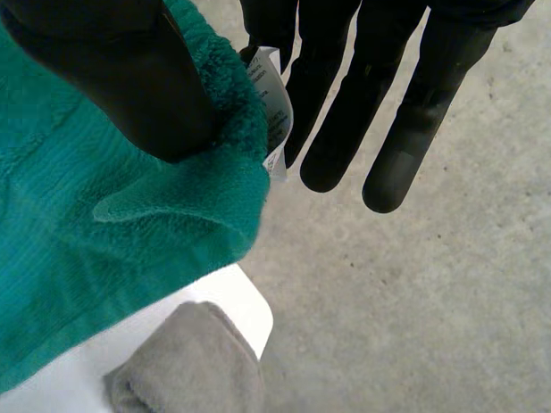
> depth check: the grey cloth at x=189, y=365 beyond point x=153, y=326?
nope
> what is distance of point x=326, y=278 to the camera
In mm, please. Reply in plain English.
Relative to the camera, point x=326, y=278 sits at a depth of 756 millimetres.
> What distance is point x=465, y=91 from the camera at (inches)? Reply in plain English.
Point x=465, y=91 lies at roughly 24.0 inches from the camera.
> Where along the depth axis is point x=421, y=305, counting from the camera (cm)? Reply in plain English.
In this image, the depth of point x=421, y=305 is roughly 72.4 centimetres.
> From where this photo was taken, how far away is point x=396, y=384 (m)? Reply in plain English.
In camera coordinates, point x=396, y=384 has a depth of 0.782 metres.
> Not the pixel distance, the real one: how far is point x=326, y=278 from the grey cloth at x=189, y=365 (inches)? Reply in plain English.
Going straight from point x=326, y=278 to the grey cloth at x=189, y=365 covers 15.7 inches.
